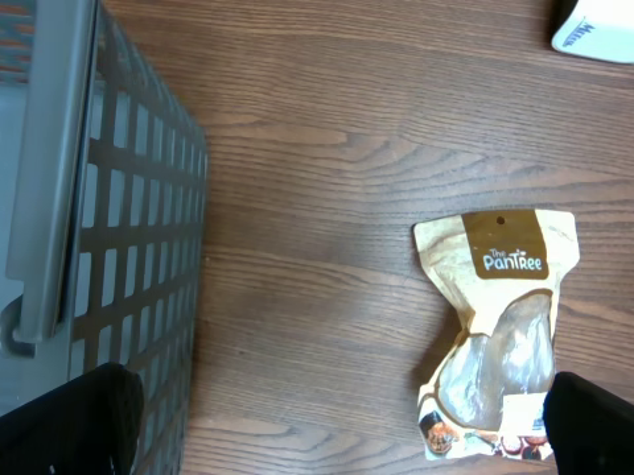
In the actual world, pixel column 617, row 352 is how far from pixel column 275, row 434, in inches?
Approx. 13.4 inches.
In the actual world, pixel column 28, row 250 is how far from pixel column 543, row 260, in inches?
Approx. 14.5 inches.
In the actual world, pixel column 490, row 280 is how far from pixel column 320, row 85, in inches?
Approx. 9.4 inches.
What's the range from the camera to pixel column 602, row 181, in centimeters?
Approx. 38.9 centimeters.
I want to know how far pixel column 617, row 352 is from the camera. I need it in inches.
Approx. 15.4 inches.
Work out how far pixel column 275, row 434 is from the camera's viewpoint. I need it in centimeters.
Approx. 42.2 centimeters.
